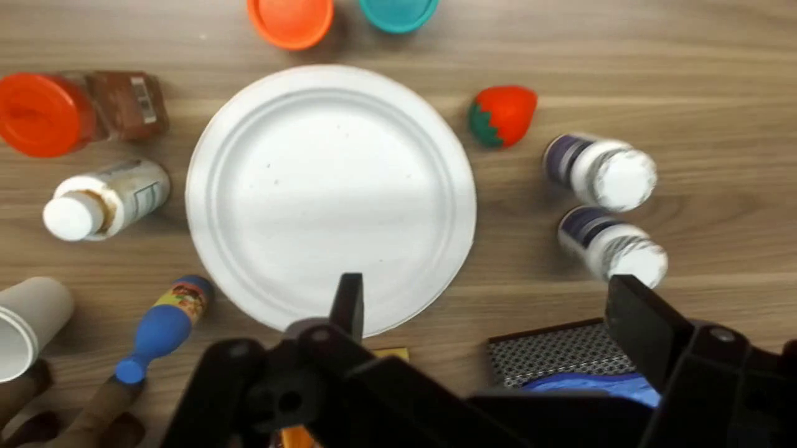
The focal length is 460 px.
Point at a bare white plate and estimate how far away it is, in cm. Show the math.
Position in the image: (330, 190)
Edge pixels: (186, 189), (476, 208)
Apparent size = √((476 − 186)² + (208 − 189)²) = 291 px
Physical size ≈ 21.9 cm
Depth = focal length × physical size / apparent size = 460 × 21.9 / 291 = 34.6 cm
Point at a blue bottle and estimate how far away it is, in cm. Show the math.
Position in the image: (170, 319)
Edge pixels: (145, 313), (180, 345)
Apparent size = √((180 − 145)² + (345 − 313)²) = 47 px
Physical size ≈ 3.2 cm
Depth = focal length × physical size / apparent size = 460 × 3.2 / 47 = 31.3 cm
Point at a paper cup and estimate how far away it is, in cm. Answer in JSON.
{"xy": [37, 303], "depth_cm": 34.1}
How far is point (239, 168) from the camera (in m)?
0.351
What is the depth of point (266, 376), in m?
0.108
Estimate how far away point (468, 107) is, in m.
0.350
